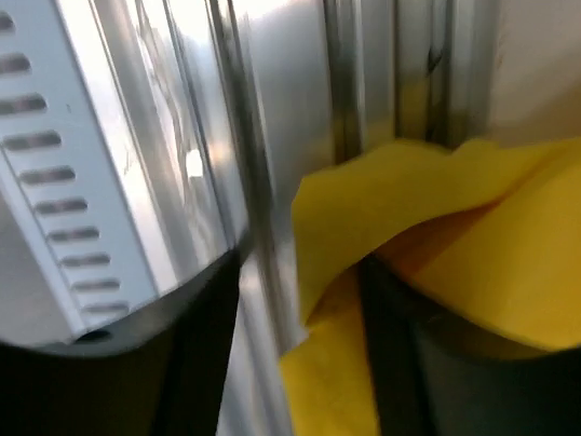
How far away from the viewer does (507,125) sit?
142 mm

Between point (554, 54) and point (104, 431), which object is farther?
point (554, 54)

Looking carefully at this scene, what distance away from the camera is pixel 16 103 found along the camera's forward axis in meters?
0.142

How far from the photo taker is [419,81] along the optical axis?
0.137m

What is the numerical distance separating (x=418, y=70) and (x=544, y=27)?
0.041 m

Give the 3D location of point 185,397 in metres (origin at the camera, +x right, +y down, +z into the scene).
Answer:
(-0.023, 0.038, 0.091)

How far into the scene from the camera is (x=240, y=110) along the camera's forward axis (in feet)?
0.464

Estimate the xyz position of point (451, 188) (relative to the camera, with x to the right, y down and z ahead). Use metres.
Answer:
(0.052, -0.010, 0.140)

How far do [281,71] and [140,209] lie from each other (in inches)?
2.83

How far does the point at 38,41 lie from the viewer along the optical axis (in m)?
0.134

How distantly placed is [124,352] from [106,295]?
0.120 metres

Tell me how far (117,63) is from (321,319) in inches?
4.39

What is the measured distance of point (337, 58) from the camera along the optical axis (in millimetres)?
134

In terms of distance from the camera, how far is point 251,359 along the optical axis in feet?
0.608

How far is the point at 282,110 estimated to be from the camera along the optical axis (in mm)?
141

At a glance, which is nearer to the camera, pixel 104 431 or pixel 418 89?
pixel 104 431

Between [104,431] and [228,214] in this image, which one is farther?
[228,214]

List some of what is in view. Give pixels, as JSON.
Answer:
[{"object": "yellow hem", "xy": [378, 198]}]
